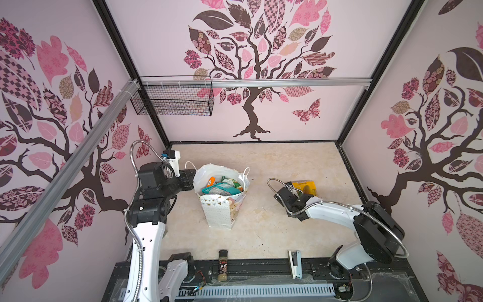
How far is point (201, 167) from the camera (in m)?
0.779
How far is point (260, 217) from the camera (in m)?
0.906
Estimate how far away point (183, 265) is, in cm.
62.1
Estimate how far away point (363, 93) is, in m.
1.000
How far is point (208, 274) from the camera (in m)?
0.743
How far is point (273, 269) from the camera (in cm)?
77.3
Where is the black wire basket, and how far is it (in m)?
(158, 100), 1.228 m
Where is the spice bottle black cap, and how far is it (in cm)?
(223, 262), 74.9 cm
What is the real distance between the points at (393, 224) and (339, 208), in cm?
12.5
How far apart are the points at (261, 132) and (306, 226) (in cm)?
64.3
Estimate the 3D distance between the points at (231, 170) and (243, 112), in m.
0.472
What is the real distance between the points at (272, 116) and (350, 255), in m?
0.824
